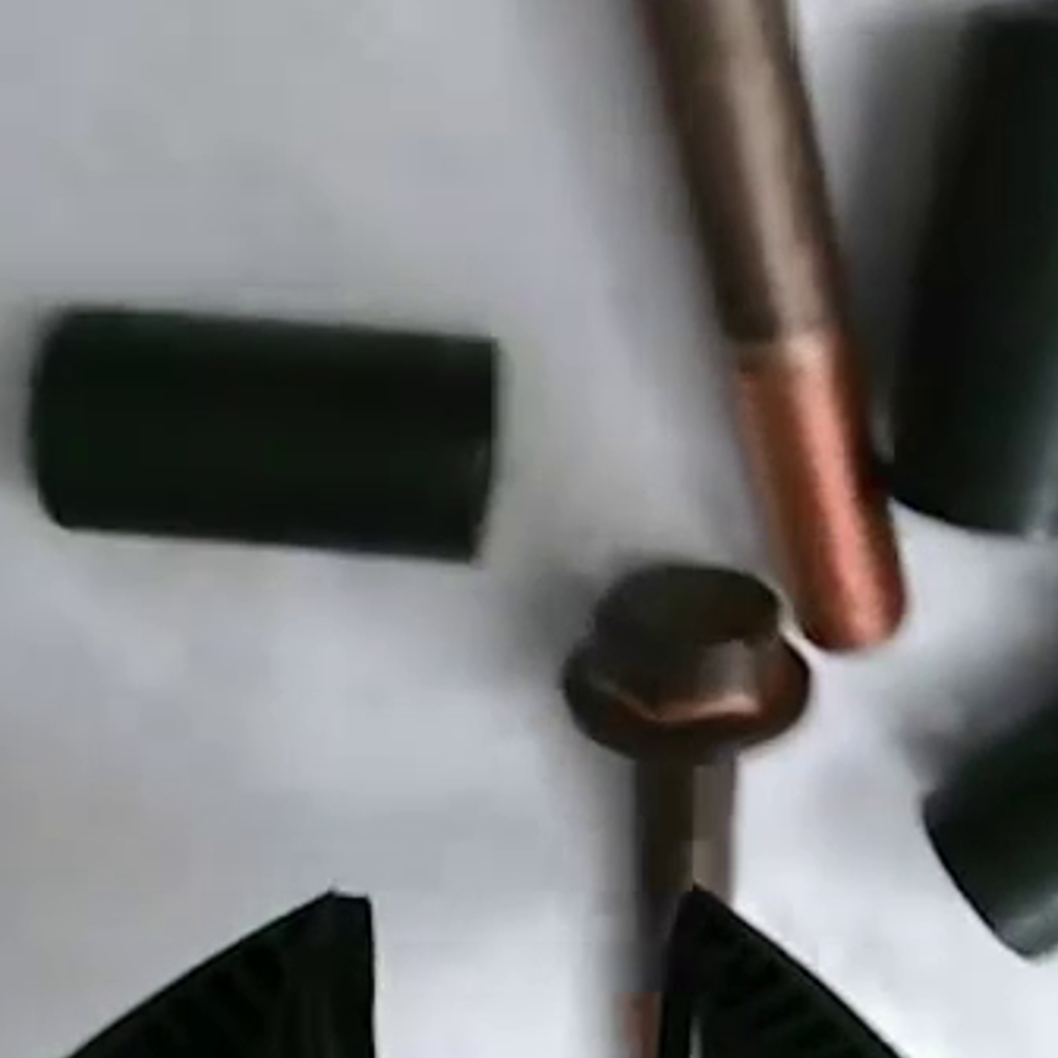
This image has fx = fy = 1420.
Estimate depth: the bolt at pixel (684, 744). Answer: The range from the camera to the bolt at pixel (684, 744) is 0.126 metres.
What would you say the width of the spare sleeve at pixel (269, 436) is? Answer: A grasp on the spare sleeve at pixel (269, 436) requires a jaw opening of about 0.018 metres.
I'm wondering how far the bolt at pixel (684, 744) is from the spare sleeve at pixel (269, 436). Answer: From the spare sleeve at pixel (269, 436) to the bolt at pixel (684, 744) it is 0.045 metres.
How far does the spare sleeve at pixel (269, 436) extend at its longest? Answer: Judging from the image, the spare sleeve at pixel (269, 436) is about 0.039 metres long.
What's the depth to the spare sleeve at pixel (269, 436)? Answer: Relative to the camera, the spare sleeve at pixel (269, 436) sits at a depth of 0.116 metres.
